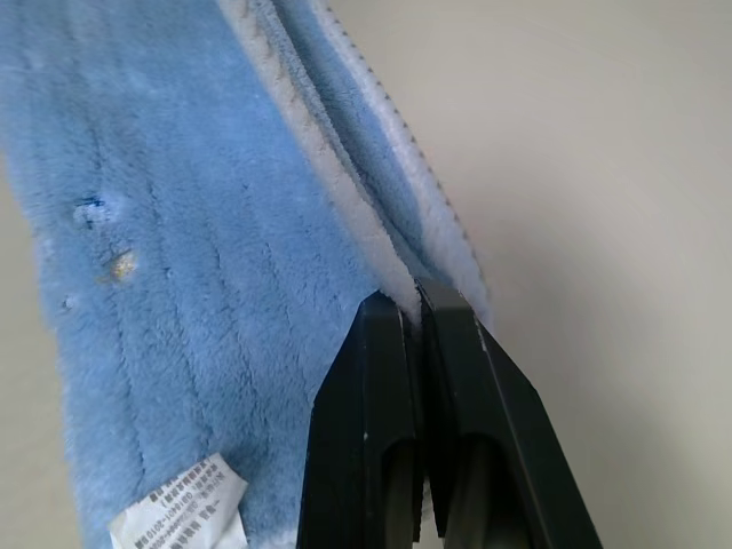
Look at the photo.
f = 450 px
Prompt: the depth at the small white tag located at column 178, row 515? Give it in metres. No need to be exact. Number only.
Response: 0.09

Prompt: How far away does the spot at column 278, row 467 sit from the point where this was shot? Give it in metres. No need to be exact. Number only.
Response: 0.09

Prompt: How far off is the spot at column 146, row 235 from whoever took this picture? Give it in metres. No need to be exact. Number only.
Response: 0.11

